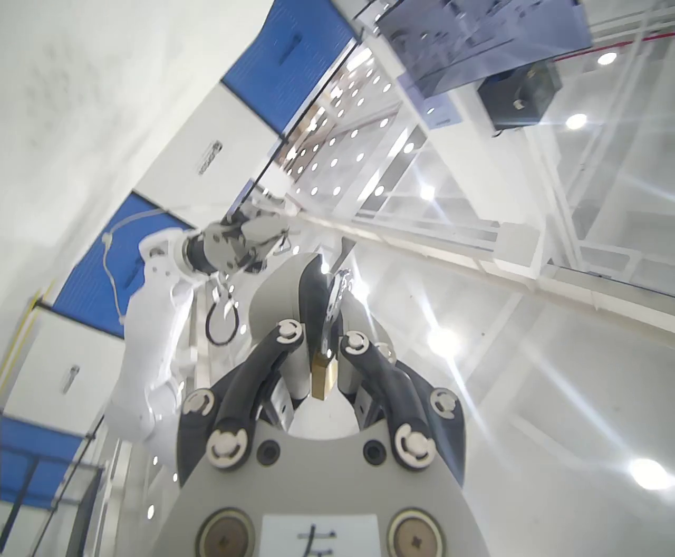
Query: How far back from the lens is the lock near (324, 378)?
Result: 0.123 meters
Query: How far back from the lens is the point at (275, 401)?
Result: 0.084 meters
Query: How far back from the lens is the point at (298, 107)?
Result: 2.865 meters
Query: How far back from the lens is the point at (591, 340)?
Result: 3.983 meters
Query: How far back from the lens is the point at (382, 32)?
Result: 2.045 meters
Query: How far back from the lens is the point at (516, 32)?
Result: 1.461 meters
